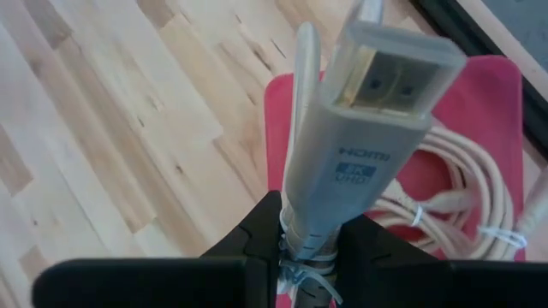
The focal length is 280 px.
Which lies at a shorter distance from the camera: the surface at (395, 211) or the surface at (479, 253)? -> The surface at (479, 253).
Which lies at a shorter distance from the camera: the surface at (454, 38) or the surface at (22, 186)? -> The surface at (454, 38).
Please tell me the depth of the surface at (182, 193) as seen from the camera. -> 32.5 cm.
